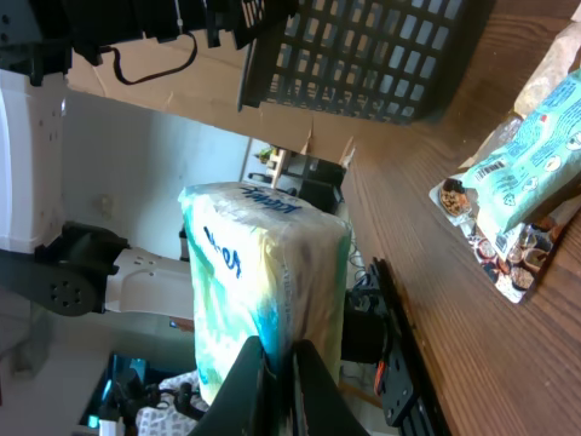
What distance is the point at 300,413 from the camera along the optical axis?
6.5cm

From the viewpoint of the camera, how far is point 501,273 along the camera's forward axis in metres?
0.33

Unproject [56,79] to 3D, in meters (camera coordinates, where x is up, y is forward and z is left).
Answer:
(0.128, 0.360, 0.217)

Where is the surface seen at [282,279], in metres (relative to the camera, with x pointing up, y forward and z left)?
(-0.014, 0.092, 0.002)

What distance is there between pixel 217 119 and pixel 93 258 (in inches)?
20.74

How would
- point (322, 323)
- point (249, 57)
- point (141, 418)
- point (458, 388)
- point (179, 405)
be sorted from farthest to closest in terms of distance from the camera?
1. point (179, 405)
2. point (141, 418)
3. point (249, 57)
4. point (458, 388)
5. point (322, 323)

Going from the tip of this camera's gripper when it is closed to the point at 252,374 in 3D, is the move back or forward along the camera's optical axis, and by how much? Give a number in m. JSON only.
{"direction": "back", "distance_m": 0.021}

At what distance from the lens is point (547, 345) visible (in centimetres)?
28.7

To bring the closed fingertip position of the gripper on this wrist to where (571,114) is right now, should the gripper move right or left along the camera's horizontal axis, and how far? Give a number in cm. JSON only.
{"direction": "right", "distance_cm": 19.6}

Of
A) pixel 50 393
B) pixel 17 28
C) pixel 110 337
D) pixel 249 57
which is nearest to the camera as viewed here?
pixel 17 28

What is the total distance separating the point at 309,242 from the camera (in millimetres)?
97

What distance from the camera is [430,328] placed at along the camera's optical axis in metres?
0.44

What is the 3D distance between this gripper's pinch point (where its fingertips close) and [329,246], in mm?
29

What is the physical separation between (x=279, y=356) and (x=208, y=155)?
3.86 meters

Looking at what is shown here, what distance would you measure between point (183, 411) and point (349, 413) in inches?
47.11

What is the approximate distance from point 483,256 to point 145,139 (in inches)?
148.45

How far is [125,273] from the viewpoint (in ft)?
1.39

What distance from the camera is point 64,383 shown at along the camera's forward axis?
3.68m

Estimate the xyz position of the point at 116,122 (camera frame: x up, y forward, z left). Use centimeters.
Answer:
(87.9, 361.2, 160.4)

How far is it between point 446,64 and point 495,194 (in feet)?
0.91

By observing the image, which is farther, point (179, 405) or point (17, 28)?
point (179, 405)

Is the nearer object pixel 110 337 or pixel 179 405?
pixel 179 405

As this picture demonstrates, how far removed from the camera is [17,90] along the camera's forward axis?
335 millimetres

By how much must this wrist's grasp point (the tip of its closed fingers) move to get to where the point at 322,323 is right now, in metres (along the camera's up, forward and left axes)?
(0.007, 0.008, -0.008)

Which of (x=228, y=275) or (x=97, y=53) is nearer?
(x=228, y=275)

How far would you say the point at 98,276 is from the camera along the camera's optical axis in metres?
0.41

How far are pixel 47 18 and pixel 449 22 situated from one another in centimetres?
43.6
